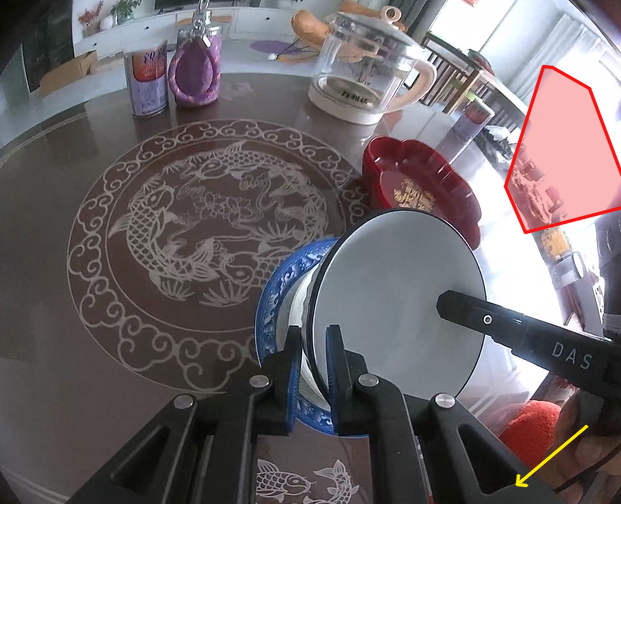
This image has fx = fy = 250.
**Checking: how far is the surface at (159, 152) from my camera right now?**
Around 25.1 centimeters

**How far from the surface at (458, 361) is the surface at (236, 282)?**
Around 18.3 centimeters

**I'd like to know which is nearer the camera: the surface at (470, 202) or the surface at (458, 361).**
The surface at (458, 361)

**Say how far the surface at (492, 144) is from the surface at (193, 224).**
Around 96.4 centimeters

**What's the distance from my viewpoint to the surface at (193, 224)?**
Around 22.2 centimeters

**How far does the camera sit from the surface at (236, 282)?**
Around 20.9 centimeters

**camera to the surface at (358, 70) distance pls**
Around 29.4 centimeters

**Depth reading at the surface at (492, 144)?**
Around 65.9 centimeters

